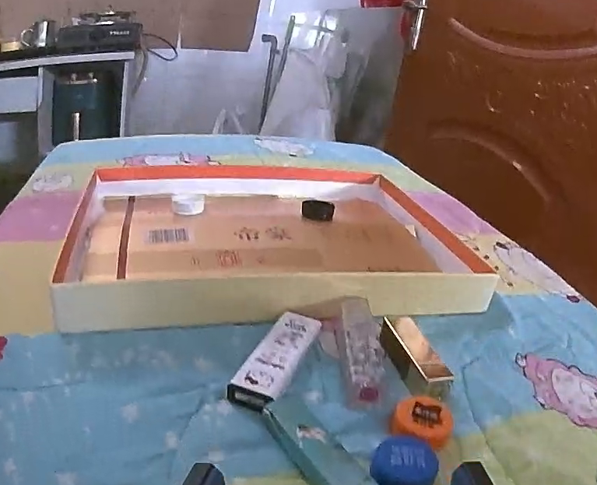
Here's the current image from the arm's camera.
> Say whether point (40, 66) sits closer to the lens than point (114, 108) does. True or false?
true
> how far is it point (459, 83) to point (210, 124)
[millimetres]
1434 millimetres
> From the camera's viewpoint, is point (299, 173) closer in than point (210, 124)? True or false?
true
> Find the real distance, not the image one, between point (211, 170) and point (299, 173). [millimetres]
91 millimetres
> If I'm looking through this camera, how far away is point (459, 83) in millimetres?
989 millimetres
> Work out how far point (225, 346) is from the camera's viewpoint. [millimetres]
263 millimetres
> Depth estimate for point (211, 170), please. [millimetres]
471 millimetres
